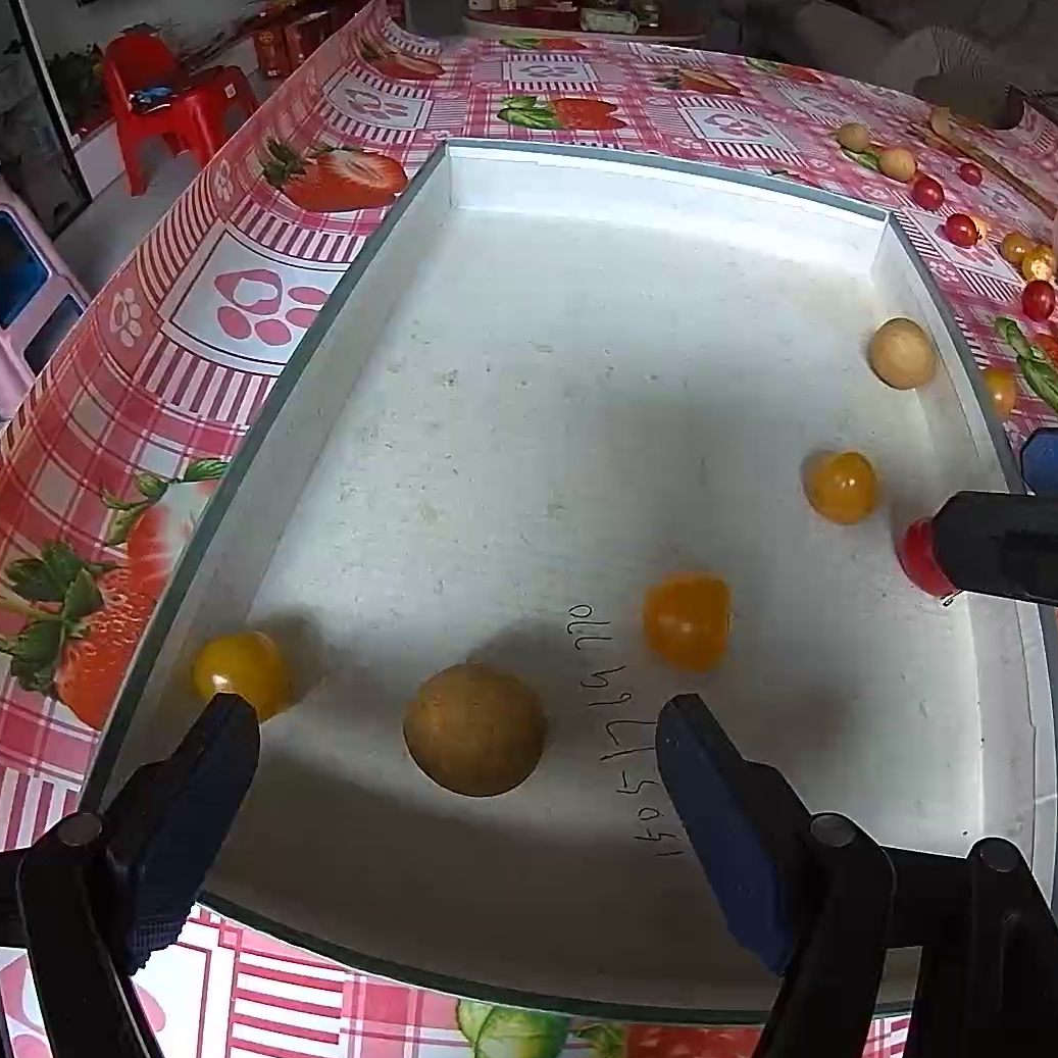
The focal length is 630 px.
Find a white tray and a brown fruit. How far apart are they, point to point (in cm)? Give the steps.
White tray: at (409, 244), depth: about 22.7 cm
Brown fruit: at (472, 731), depth: about 11.3 cm
Offset in the image plane: about 15.1 cm
Depth offset = 22.7 - 11.3 = 11.4 cm
Distance = sqrt(offset in the image plane^2 + depth offset^2) = sqrt(15.1^2 + 11.4^2) = 18.9 cm
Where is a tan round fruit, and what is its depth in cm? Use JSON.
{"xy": [903, 353], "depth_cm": 17.5}
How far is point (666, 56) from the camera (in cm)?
45.7
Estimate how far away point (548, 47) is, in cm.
47.1
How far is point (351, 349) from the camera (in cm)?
19.5
